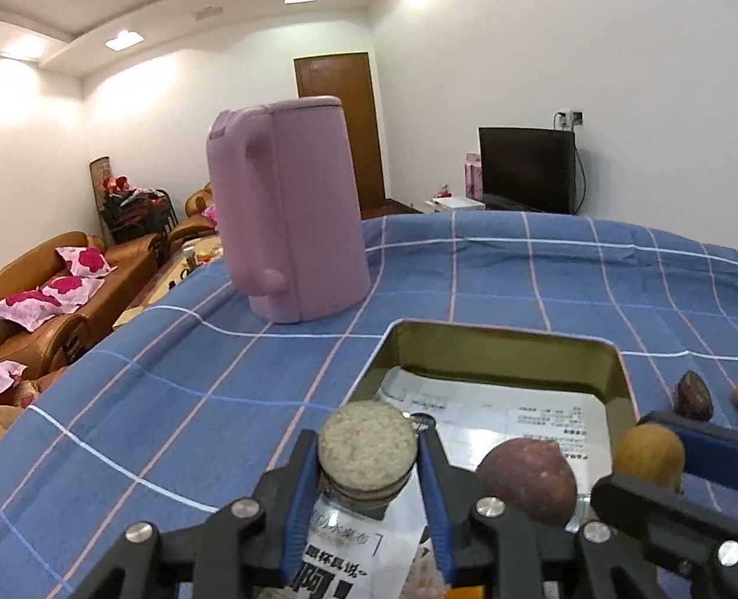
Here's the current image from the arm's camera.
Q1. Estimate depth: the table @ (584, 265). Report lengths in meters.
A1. 0.362

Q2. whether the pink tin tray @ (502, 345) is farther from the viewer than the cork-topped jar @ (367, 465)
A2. yes

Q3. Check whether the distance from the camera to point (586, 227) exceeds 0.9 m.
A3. no

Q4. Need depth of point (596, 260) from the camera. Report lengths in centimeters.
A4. 35.8

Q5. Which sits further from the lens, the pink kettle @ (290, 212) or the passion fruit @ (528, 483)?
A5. pink kettle

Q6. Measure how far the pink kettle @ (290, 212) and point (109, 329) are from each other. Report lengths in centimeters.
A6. 209.9

